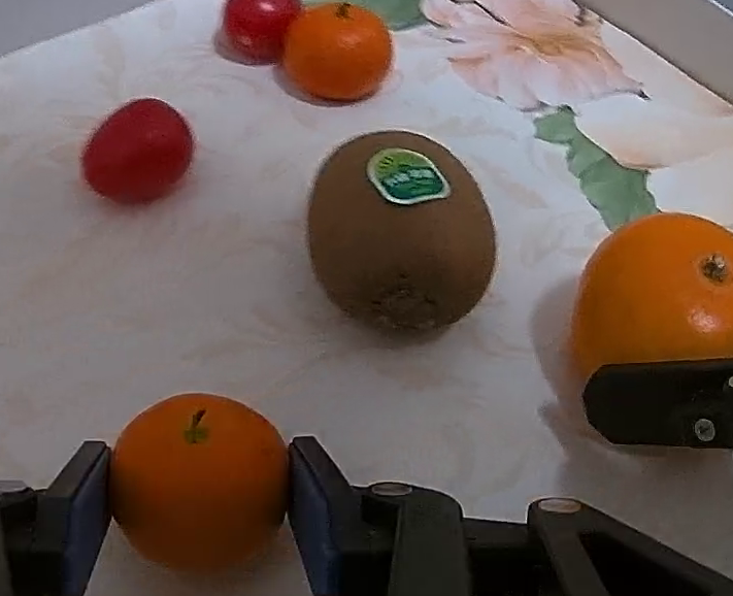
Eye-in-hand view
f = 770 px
the spot at (478,385) depth: 0.20 metres.
depth to the spot at (530,394): 0.20 metres.
the spot at (162,389) distance to camera: 0.19 metres.
camera depth of the spot at (374,554): 0.11 metres.
the spot at (102,477) camera distance: 0.13 metres.
